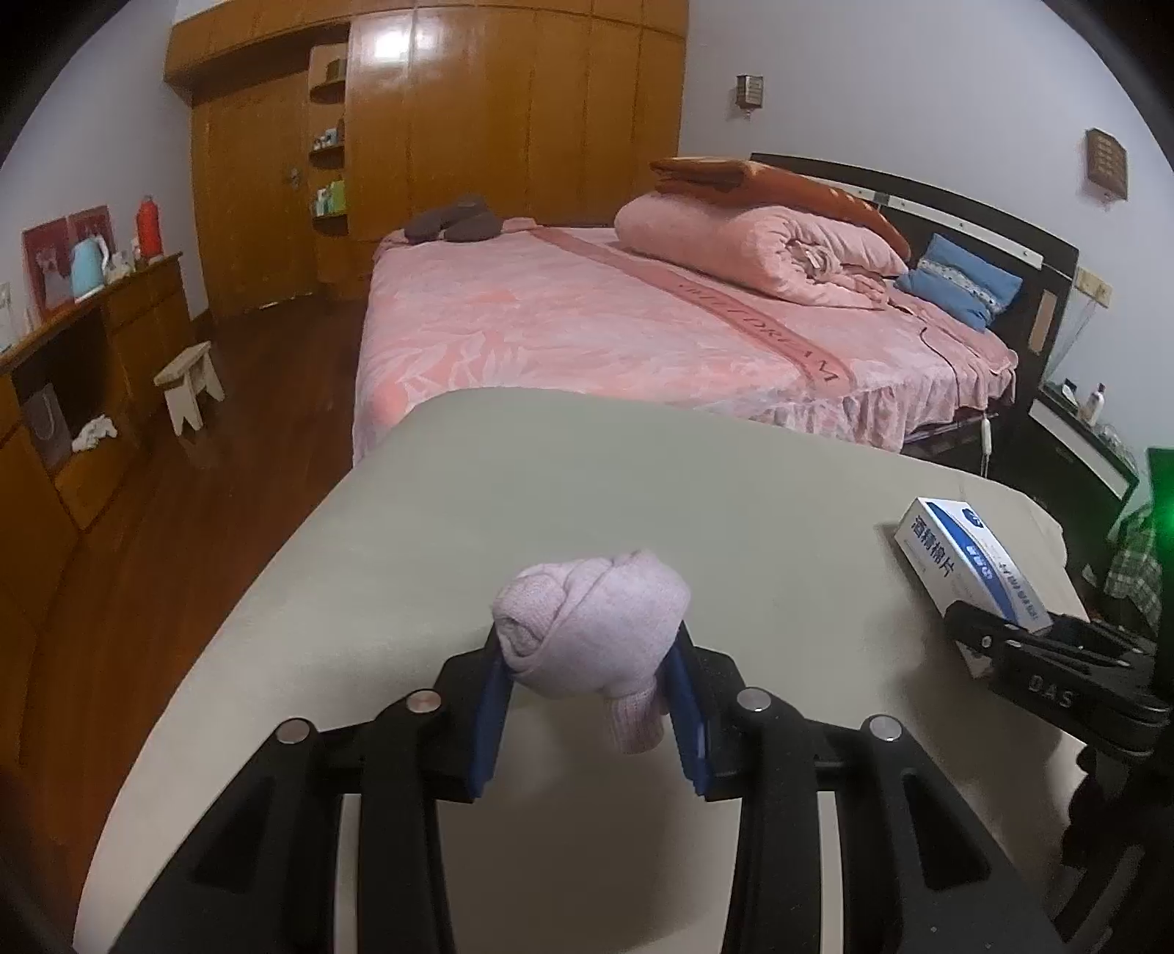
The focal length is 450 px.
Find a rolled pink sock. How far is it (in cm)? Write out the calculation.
Location: (587, 635)
Endpoints: (493, 621), (664, 658)
Apparent size = √((664 − 493)² + (658 − 621)²) = 175 px
Physical size ≈ 3.9 cm
Depth = focal length × physical size / apparent size = 450 × 3.9 / 175 = 10.0 cm
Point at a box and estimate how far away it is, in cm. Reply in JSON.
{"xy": [965, 560], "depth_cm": 16.2}
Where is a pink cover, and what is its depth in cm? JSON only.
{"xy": [587, 324], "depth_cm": 62.8}
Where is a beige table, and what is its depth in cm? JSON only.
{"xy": [587, 478], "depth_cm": 25.1}
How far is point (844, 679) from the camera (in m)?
0.159
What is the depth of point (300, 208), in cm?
214.1
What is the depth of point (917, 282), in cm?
117.1
